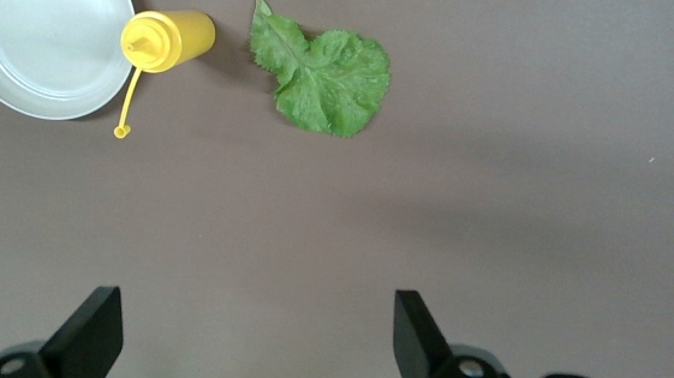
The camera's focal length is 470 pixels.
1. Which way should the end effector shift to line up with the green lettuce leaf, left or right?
Right.
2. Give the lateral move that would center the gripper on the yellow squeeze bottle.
Left: 8.6 centimeters.
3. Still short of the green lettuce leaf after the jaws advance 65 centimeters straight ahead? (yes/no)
No.
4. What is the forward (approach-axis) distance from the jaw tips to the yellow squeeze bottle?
Approx. 19.8 centimeters.
